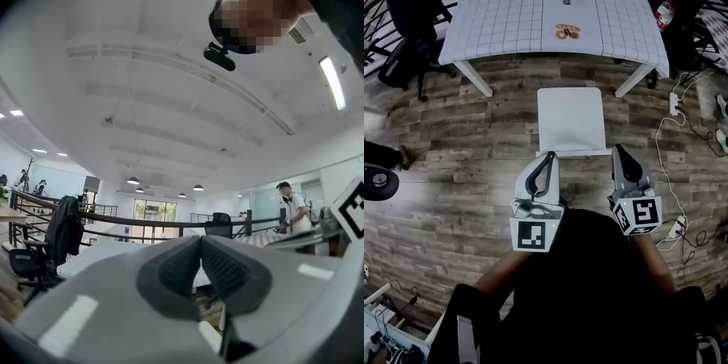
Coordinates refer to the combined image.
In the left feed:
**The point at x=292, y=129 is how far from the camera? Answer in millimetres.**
1957 millimetres

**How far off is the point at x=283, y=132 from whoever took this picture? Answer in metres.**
2.288 metres

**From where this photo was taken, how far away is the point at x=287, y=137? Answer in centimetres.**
226.8 centimetres

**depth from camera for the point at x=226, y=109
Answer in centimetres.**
223.0 centimetres

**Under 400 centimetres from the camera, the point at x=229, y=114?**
yes

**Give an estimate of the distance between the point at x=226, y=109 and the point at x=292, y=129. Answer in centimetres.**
200.1 centimetres

